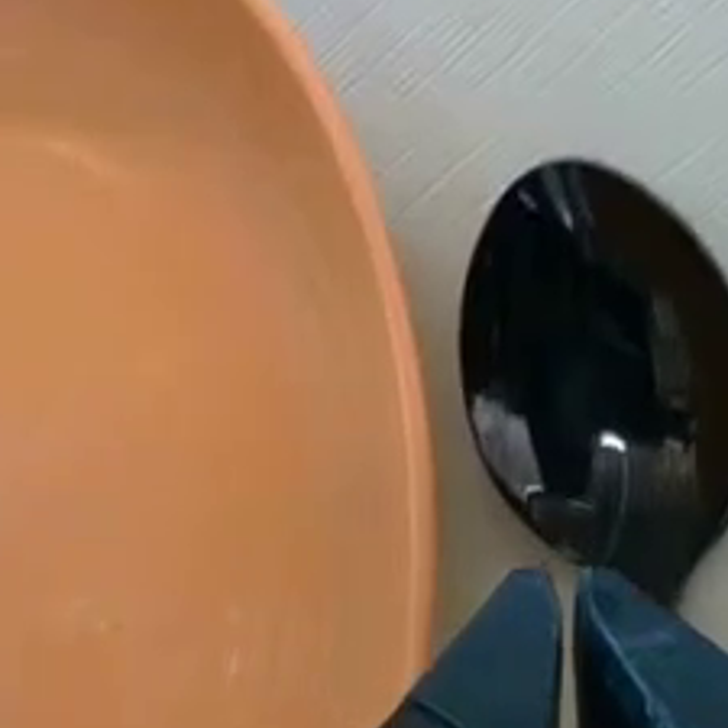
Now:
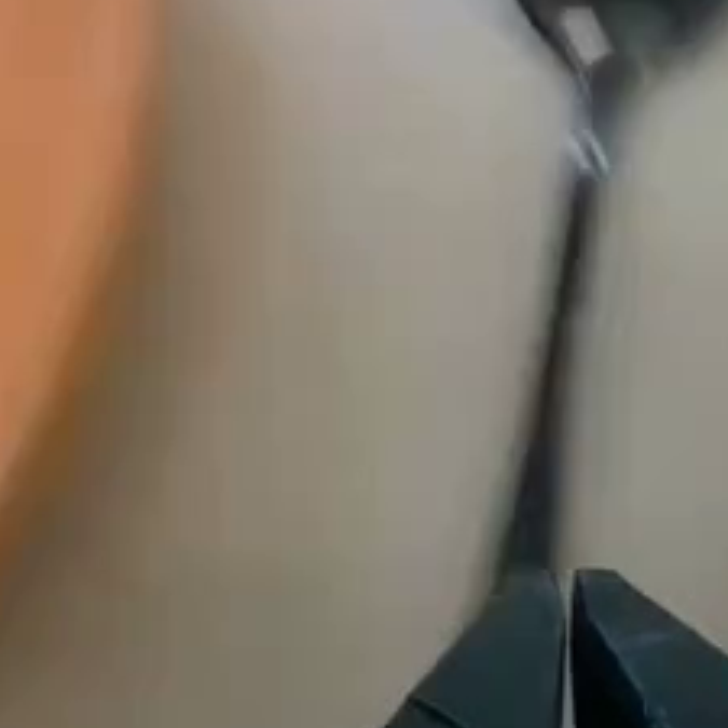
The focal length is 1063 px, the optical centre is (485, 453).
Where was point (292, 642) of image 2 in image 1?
out of view
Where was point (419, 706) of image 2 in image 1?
on the gripper
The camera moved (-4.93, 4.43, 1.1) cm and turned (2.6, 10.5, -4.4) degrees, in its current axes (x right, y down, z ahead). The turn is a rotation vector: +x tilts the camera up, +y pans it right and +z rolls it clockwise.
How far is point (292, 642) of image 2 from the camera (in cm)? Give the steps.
Same point in image 1: out of view, so can't triangulate
Depth ≈ 14.2 cm
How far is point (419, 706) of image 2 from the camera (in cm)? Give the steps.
Same point in image 1: it moves with the camera, so can't triangulate
Depth ≈ 7.5 cm
